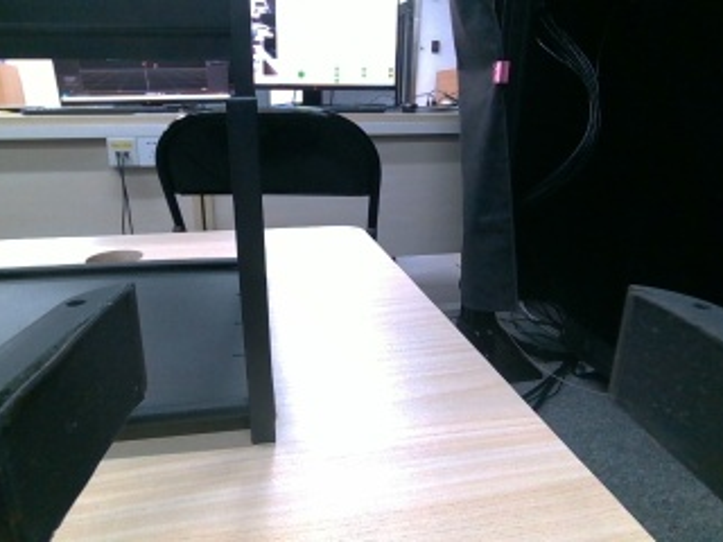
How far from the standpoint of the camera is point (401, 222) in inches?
64.05

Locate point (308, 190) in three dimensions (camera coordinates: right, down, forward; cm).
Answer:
(-10.9, -16.2, 99.9)

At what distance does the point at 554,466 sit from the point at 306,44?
1751 mm

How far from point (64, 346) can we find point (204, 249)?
0.410m

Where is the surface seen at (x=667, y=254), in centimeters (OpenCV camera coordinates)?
(66.1, -3.7, 111.0)

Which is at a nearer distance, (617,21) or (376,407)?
(376,407)

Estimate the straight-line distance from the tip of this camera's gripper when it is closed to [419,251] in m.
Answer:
1.572

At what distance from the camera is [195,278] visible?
0.351 metres

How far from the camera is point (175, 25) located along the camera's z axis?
30.5cm

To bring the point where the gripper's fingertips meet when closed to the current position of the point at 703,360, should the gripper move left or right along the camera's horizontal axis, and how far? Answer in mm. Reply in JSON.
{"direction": "right", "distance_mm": 48}

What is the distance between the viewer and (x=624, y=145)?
1164 mm

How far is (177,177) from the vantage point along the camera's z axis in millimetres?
936

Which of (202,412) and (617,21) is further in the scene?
(617,21)

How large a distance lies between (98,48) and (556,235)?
1.301 meters

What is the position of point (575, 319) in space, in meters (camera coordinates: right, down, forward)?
(0.575, 0.132, 1.374)

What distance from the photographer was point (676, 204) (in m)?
1.080

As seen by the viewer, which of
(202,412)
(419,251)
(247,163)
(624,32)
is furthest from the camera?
(419,251)

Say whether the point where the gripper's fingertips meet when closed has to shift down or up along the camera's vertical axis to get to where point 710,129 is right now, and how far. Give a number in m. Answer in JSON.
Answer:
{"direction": "up", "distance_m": 0.283}

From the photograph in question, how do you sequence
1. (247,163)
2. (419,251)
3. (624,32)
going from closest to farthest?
(247,163), (624,32), (419,251)

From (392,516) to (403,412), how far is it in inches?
2.24

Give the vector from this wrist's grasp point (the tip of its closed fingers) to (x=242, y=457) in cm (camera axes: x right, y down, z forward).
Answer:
(-4.5, 6.1, 6.4)

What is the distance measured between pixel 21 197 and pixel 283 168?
94.7cm

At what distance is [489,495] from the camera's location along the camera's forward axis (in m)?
0.163

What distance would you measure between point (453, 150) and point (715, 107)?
0.708 m

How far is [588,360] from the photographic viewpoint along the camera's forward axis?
1.357 meters

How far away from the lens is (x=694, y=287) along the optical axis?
106.9 cm
